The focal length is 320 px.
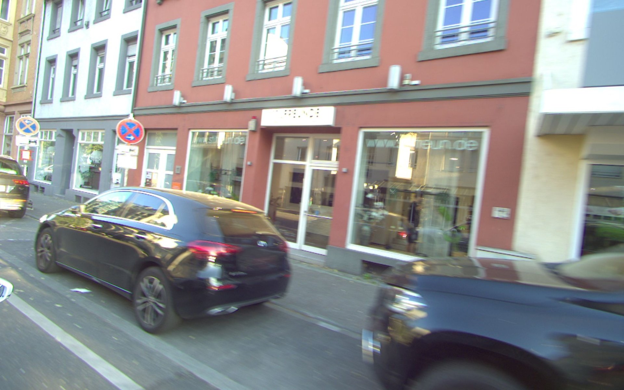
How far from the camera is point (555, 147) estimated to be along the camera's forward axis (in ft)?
16.6

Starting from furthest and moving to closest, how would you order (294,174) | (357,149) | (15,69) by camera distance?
(15,69) → (294,174) → (357,149)

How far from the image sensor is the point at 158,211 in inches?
150

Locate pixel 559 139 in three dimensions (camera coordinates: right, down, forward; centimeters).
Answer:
(387, -97, 506)

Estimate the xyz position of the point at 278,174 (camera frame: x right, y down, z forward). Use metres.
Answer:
(-1.51, -1.23, 13.86)

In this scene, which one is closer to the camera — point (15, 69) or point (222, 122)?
point (222, 122)

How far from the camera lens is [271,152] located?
28.8 ft

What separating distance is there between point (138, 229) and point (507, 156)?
5.64m

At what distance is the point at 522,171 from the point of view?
5.28 metres

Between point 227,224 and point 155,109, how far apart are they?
8947 mm

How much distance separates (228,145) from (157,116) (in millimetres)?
2974

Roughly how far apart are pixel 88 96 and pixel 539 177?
16.1m

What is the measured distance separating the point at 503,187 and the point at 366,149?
2.86 meters

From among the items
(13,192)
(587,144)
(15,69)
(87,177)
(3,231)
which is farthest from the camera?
(15,69)

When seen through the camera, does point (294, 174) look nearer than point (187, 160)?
No

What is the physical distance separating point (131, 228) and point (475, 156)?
25.3 ft

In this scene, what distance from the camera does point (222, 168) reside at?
11349 millimetres

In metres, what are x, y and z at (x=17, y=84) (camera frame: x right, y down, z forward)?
(-16.85, -6.56, 18.26)

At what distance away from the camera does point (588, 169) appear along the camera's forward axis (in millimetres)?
4823

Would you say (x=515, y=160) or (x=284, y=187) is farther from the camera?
(x=284, y=187)

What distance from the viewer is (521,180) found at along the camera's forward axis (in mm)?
5275

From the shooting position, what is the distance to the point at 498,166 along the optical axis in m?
5.47

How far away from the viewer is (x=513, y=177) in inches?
211
